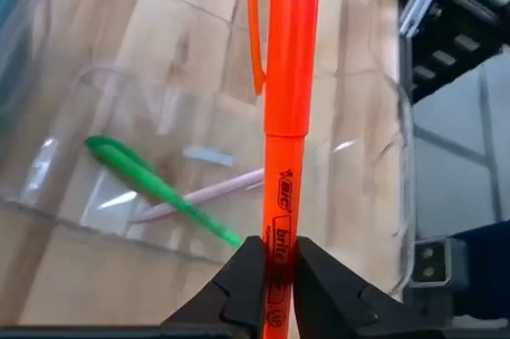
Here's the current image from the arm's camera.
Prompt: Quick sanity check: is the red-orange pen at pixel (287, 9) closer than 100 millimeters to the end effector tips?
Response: Yes

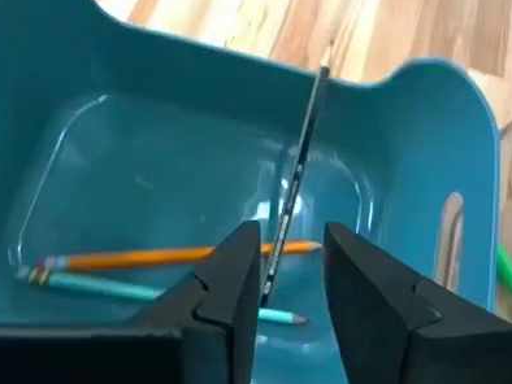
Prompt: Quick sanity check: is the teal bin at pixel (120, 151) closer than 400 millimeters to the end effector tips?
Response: Yes

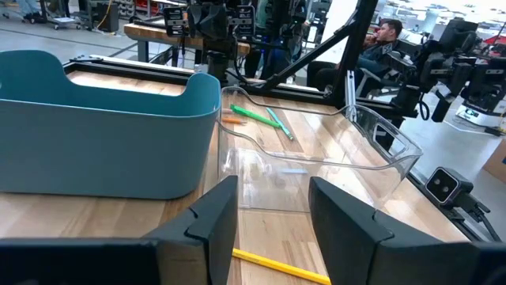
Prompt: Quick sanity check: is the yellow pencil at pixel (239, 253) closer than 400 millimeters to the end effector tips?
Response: Yes

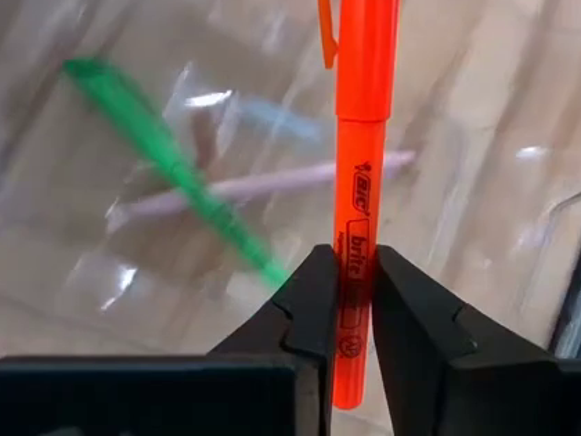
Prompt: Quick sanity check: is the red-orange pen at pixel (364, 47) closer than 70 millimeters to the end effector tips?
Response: Yes

